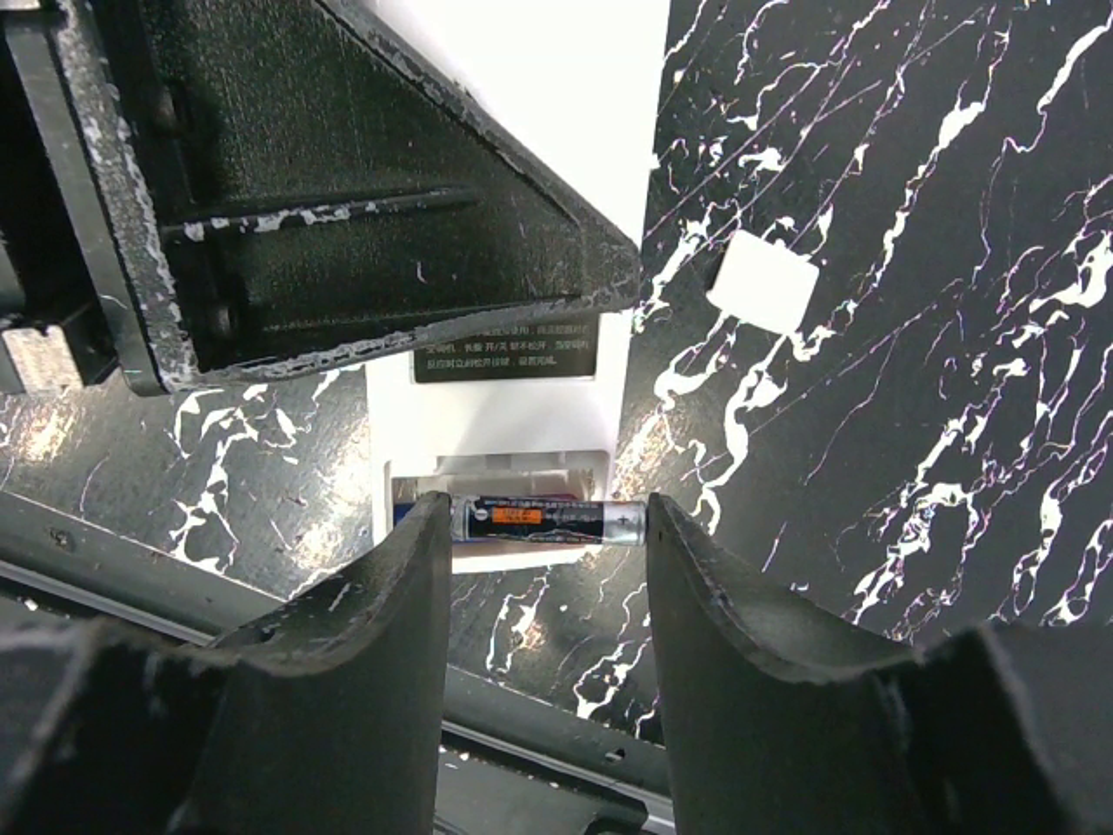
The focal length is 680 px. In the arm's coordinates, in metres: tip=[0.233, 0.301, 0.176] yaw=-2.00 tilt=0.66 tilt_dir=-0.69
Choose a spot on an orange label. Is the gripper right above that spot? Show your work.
Orange label: pixel (505, 514)
Spot straight below the gripper: (555, 513)
Error right in the picture ≈ -0.012 m
Error up in the picture ≈ 0.001 m
Picture right, in the arm's axes = (cos(yaw), sin(yaw)) = (cos(-2.00), sin(-2.00)) = (-0.416, -0.909)
Picture up, in the arm's axes = (-sin(yaw), cos(yaw)) = (0.909, -0.416)
Move = error right × picture right + error up × picture up = -0.012 × (-0.416, -0.909) + 0.001 × (0.909, -0.416) = (0.006, 0.010) m
Goal = tip + move = (0.233, 0.301) + (0.006, 0.010) = (0.239, 0.311) m
Length of the move = √(0.006² + 0.010²) = 0.012 m
Lined up (within 0.02 m)? 0.012 < 0.02, so yes
